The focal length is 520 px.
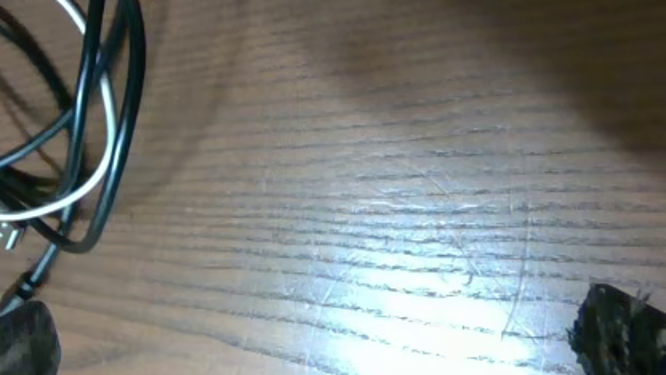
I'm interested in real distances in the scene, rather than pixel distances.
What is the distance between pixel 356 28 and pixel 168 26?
0.068 metres

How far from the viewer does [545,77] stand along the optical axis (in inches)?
5.43

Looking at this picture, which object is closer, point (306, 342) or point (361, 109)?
point (361, 109)

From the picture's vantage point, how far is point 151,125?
0.186 meters

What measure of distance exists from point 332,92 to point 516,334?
90 mm

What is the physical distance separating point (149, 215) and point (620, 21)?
164mm

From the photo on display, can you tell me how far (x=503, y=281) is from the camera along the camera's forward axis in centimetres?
15.4

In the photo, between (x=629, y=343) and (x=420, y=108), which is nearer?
(x=629, y=343)

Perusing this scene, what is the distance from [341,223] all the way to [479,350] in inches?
2.21

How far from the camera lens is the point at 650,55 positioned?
0.129 m

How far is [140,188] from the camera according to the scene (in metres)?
0.194

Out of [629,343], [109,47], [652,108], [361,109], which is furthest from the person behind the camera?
[109,47]

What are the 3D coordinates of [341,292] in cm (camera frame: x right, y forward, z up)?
(0.3, 17.4, -3.4)

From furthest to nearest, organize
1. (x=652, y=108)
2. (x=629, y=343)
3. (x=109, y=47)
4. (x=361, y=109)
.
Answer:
(x=109, y=47) > (x=361, y=109) > (x=652, y=108) > (x=629, y=343)

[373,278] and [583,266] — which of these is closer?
[583,266]

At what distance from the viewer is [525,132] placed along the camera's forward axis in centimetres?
14.3

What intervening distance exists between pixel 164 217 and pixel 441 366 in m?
0.110

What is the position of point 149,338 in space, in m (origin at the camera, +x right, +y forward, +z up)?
(-0.074, 0.209, -0.061)

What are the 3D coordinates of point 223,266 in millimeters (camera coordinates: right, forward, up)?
(-40, 188, -29)

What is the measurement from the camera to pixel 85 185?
0.192 meters

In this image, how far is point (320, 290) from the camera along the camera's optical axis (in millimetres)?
176

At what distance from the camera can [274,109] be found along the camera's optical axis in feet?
0.549

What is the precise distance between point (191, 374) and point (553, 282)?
13.8 cm
